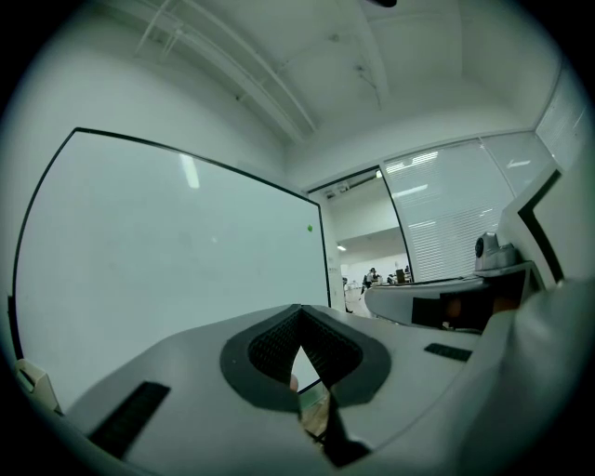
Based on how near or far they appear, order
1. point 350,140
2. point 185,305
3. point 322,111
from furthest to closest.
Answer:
point 322,111 > point 350,140 > point 185,305

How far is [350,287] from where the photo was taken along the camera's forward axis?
3.35m

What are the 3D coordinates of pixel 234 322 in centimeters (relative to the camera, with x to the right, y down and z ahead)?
(-3.6, 4.8, 6.8)

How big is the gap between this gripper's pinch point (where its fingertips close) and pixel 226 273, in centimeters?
35.4

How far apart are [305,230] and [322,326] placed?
58.9 centimetres

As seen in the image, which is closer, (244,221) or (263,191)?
(244,221)

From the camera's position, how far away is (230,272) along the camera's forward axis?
15.29 inches

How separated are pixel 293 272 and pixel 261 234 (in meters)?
0.19

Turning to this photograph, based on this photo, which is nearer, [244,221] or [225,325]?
[225,325]

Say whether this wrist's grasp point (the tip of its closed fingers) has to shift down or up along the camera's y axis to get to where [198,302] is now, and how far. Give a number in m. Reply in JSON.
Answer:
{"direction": "down", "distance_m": 0.121}

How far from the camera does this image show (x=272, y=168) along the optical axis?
5.499 feet

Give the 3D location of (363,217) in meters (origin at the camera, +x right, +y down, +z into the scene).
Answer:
(1.575, -0.496, 3.271)

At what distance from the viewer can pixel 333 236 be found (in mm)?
3237

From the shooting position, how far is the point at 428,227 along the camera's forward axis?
0.97 meters

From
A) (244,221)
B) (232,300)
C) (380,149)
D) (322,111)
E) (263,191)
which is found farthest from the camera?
(322,111)

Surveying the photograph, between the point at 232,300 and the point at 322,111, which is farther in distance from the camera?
the point at 322,111

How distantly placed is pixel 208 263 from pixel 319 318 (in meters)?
0.38

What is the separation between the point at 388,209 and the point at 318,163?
226.9 centimetres

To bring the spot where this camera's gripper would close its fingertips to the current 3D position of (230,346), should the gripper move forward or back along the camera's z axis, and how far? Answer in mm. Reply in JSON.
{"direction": "back", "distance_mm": 62}

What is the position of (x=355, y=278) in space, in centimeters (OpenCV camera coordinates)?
(157.8, 116.0, 369.0)

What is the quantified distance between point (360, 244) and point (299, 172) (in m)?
2.87

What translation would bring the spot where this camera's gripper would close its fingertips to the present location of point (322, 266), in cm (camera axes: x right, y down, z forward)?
(10.4, 9.0, 56.1)

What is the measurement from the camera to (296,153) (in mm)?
1939

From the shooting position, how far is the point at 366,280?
11.269ft

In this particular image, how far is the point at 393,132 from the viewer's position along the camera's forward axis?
121.7cm

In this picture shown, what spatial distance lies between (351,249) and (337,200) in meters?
1.47

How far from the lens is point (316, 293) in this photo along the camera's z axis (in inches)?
23.58
